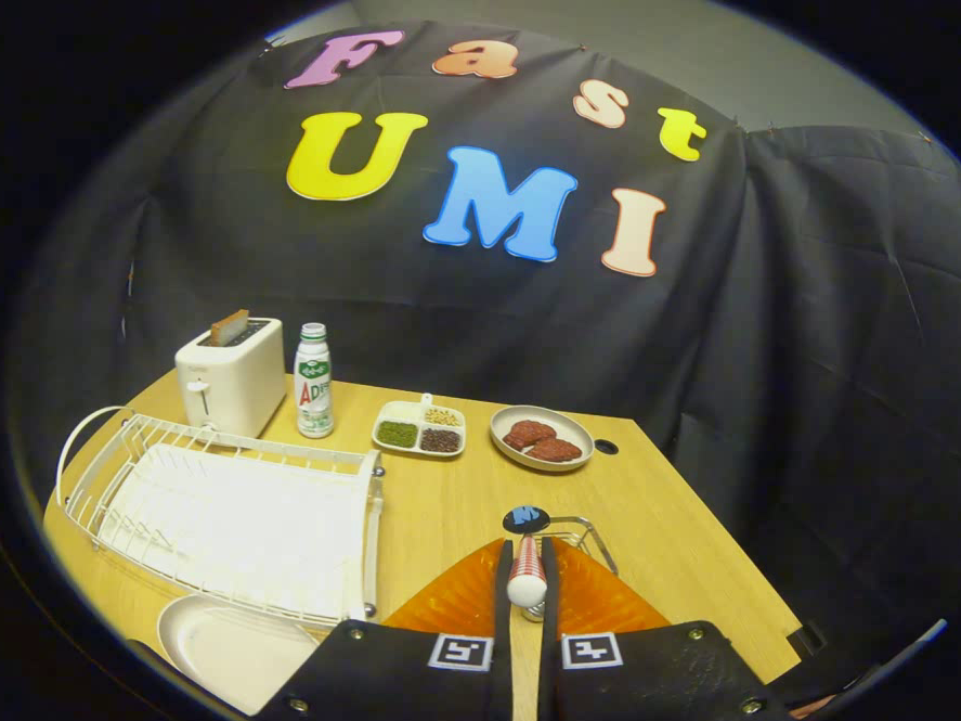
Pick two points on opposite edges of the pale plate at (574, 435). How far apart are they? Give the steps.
Real size: about 20.3 cm
Edge pixels: (491, 422), (591, 455)
Apparent size = sqrt((591 - 491)^2 + (455 - 422)^2) = 105 px
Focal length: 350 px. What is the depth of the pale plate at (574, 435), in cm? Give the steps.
Depth = focal length * real size / apparent size = 350 * 20.3 / 105 = 67.7 cm
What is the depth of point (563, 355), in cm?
98.7
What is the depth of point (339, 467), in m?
0.44
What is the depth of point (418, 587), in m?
0.31
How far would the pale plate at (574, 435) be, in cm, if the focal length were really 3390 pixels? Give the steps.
Depth = focal length * real size / apparent size = 3390 * 20.3 / 105 = 655.4 cm
